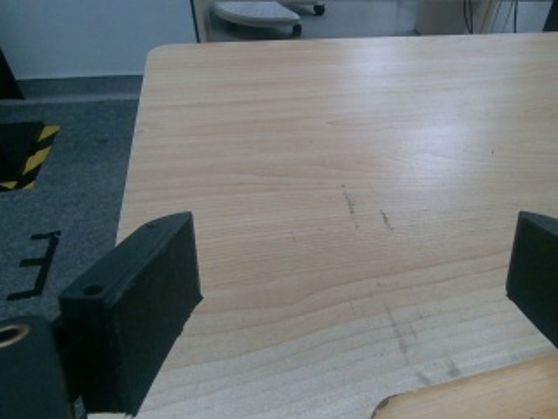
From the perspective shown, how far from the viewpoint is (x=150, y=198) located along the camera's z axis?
26.4 cm

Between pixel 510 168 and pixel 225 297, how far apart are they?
0.786 ft

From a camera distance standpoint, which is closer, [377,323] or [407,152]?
[377,323]

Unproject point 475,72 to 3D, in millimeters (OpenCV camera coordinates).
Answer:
(219, -153, 402)

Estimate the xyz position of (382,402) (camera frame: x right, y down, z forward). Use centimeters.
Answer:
(4.4, 8.2, 15.7)

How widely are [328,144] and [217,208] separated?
0.361ft

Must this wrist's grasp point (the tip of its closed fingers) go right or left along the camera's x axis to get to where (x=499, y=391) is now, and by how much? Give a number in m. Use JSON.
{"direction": "right", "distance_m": 0.077}

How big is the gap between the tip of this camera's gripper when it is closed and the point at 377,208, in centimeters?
15.1

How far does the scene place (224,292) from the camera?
0.212 meters

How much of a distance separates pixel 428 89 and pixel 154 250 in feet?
1.212

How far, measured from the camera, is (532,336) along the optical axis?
0.187 meters

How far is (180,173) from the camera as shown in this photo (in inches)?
11.09

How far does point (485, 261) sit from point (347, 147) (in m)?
0.136

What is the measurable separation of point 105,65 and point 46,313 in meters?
0.962

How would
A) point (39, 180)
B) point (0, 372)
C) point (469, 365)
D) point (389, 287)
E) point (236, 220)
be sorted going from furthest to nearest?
point (39, 180) > point (236, 220) > point (389, 287) > point (469, 365) > point (0, 372)

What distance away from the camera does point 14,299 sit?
905mm

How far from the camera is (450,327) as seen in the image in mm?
193

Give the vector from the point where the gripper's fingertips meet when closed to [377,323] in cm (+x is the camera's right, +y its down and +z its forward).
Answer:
(3.2, 5.3, 8.4)

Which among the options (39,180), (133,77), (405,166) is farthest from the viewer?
(133,77)

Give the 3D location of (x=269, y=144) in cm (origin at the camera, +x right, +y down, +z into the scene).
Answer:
(-0.7, -5.3, 30.8)

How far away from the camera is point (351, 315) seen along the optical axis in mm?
200

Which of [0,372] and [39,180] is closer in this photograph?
[0,372]

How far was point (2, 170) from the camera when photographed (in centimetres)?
120.7

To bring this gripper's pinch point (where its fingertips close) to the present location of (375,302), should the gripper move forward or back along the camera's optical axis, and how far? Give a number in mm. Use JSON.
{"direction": "forward", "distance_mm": 92}

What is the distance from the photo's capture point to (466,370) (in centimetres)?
17.7

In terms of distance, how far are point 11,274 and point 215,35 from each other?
141.6cm

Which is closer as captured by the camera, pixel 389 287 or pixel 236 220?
pixel 389 287
